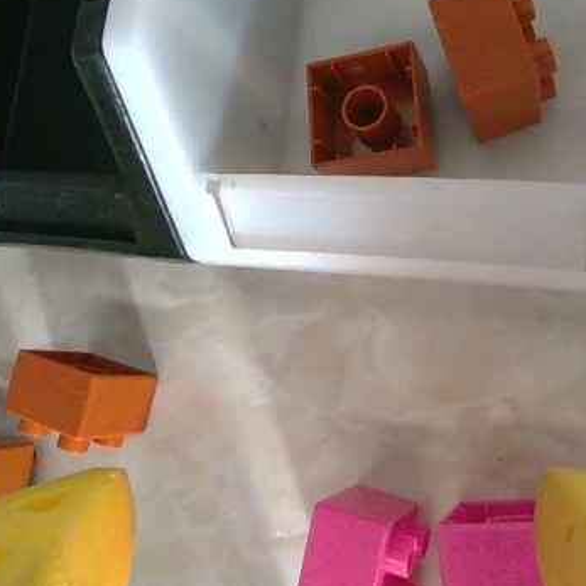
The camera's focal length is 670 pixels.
> To lose sight of the orange lego at <81, 396> as quickly as possible by panning, which way should the camera go, left or right?
A) left
B) right
B
> With the camera's leftward direction counted as positive, is the sideways correction the gripper needs to line up with the orange lego at <81, 396> positive or negative?
A) negative
B) positive
B
